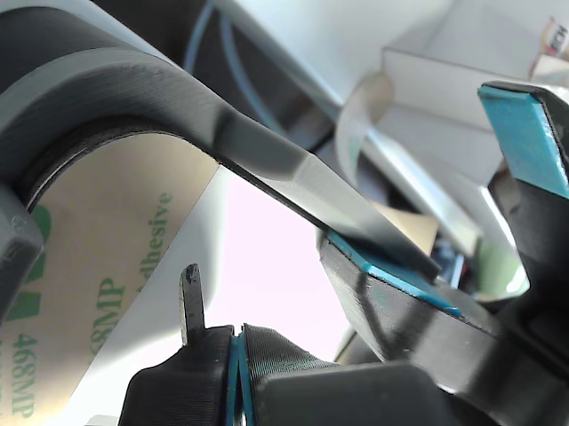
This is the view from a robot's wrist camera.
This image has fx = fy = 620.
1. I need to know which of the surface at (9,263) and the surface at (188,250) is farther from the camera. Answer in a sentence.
It's the surface at (188,250).
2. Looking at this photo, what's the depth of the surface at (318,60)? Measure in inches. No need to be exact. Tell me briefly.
Estimated at 11 in.
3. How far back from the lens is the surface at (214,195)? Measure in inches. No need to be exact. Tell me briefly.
Estimated at 5 in.
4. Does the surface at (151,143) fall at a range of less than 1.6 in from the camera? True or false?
False.
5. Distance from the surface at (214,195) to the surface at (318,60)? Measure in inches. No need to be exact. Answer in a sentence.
I'd say 7 in.
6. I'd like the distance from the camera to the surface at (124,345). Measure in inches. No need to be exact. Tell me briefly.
Around 5 in.
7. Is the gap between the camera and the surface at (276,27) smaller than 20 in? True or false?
True.
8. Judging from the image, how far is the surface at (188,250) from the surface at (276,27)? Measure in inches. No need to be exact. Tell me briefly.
About 6 in, straight-line.
